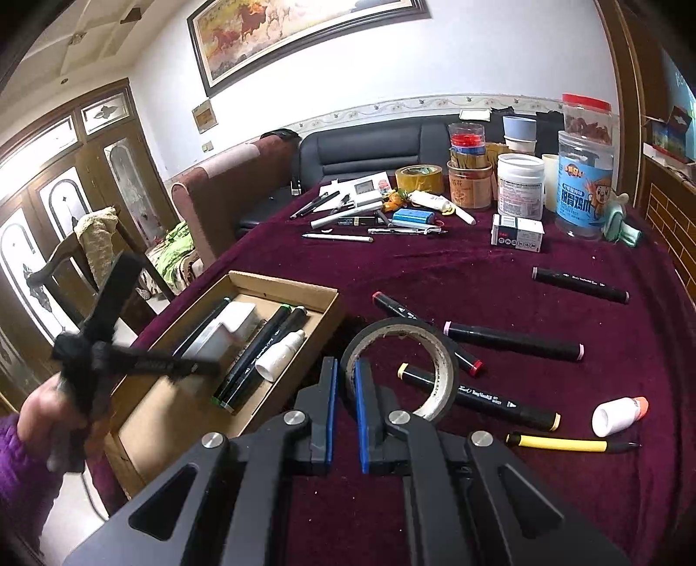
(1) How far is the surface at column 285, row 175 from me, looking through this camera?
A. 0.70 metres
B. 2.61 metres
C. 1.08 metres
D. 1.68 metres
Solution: D
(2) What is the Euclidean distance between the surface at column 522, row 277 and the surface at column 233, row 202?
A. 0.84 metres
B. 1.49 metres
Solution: B
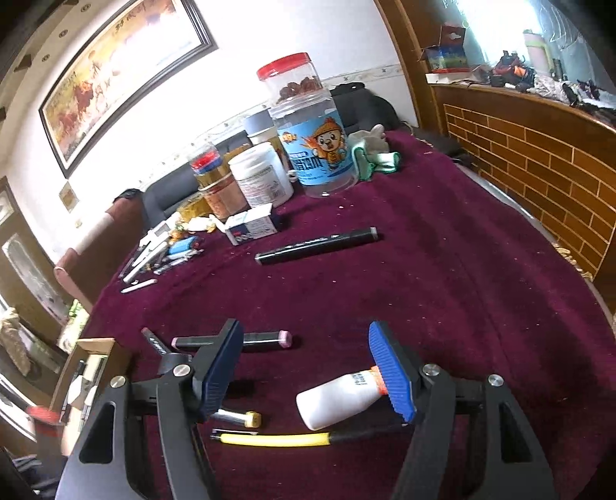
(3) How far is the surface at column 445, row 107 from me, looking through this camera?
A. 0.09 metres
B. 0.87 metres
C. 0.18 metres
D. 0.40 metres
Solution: B
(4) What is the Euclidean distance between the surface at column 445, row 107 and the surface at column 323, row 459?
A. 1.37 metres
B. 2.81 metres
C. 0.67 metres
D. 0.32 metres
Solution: A
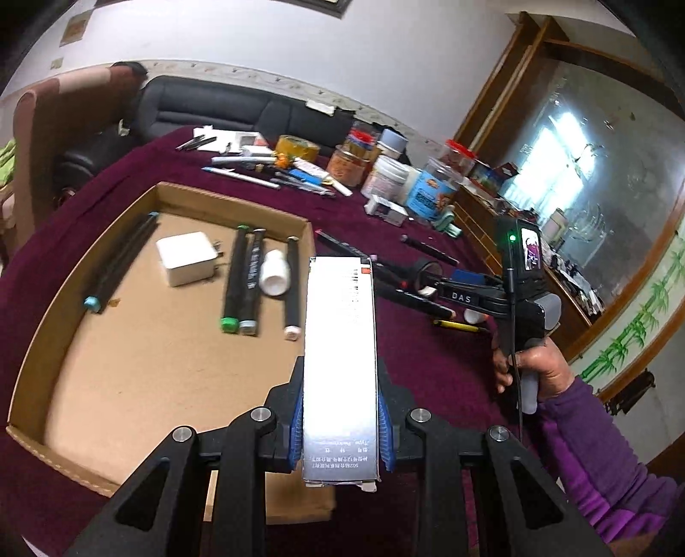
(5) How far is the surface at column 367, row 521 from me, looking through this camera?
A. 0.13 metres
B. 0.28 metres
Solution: A
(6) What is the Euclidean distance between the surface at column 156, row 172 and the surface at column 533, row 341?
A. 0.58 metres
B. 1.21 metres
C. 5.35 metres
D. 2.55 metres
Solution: A
